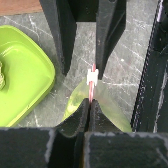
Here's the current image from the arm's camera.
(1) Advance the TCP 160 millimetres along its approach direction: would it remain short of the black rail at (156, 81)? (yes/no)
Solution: yes
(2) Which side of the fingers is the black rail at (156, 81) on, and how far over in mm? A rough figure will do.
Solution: 192 millimetres to the right
